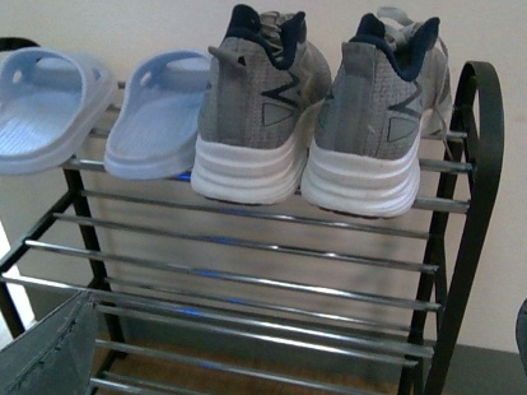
distance camera the black-framed shoe rack near x=474, y=201
approximately 34.2 centimetres
can u tell if the black-framed shoe rack near x=474, y=201 is left or right of gripper
right
